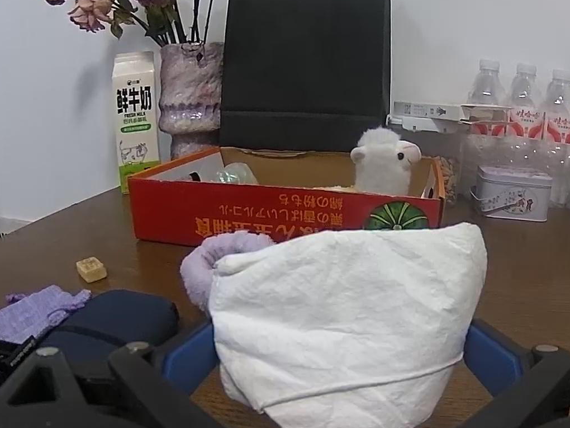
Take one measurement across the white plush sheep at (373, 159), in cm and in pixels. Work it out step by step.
Actual span ~ 6.0 cm
Edge pixels: (351, 152), (411, 173)
Span in pixels = sqrt((411 - 351)**2 + (173 - 152)**2) = 64 px
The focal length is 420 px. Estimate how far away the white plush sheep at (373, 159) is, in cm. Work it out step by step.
Depth = focal length * actual span / span in pixels = 420 * 6.0 / 64 = 39.4 cm
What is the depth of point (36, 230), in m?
0.442
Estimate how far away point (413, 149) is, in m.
0.388
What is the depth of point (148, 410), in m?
0.063
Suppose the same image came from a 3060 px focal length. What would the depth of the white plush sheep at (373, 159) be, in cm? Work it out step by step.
Depth = focal length * actual span / span in pixels = 3060 * 6.0 / 64 = 286.9 cm
